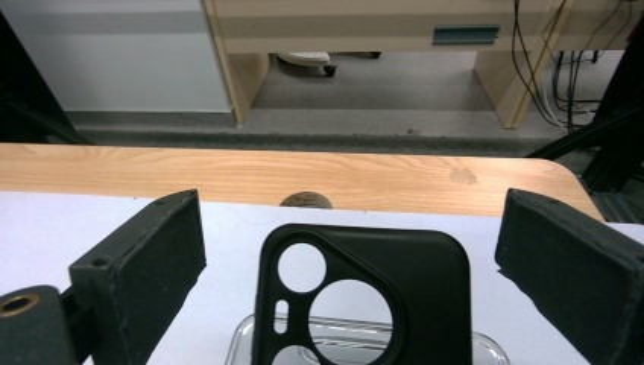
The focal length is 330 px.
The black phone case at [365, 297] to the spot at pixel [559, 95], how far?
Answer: About 1.60 m.
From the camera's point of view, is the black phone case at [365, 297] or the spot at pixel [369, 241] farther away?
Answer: The black phone case at [365, 297].
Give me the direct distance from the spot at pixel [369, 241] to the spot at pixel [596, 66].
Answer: About 2.07 m.
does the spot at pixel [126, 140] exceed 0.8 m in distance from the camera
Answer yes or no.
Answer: Yes.
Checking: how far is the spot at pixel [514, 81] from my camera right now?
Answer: About 1.32 m.
